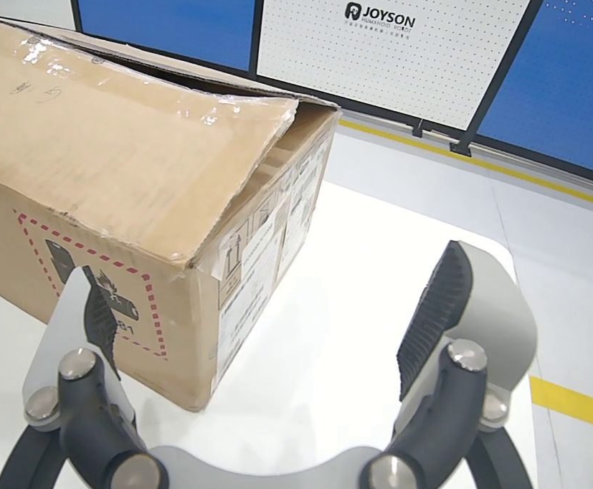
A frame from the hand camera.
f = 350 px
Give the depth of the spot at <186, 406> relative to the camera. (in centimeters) approximately 26.4 centimetres
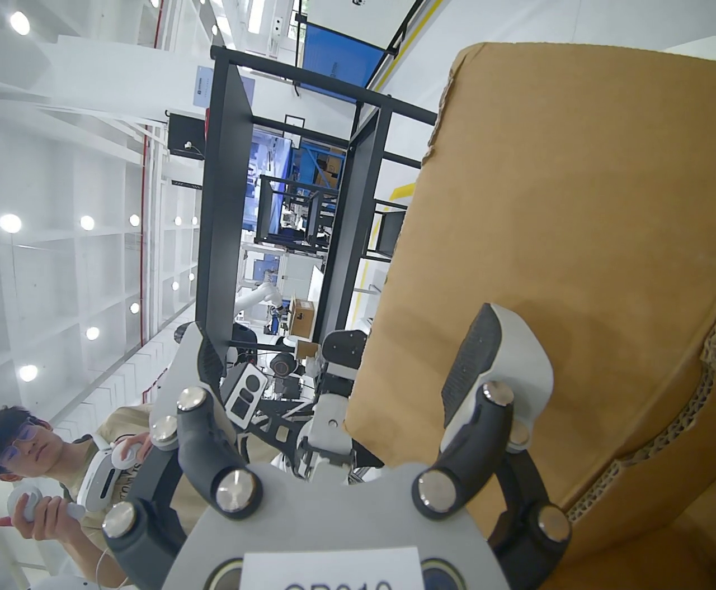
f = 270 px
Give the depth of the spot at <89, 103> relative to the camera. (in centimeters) approximately 252.5 centimetres
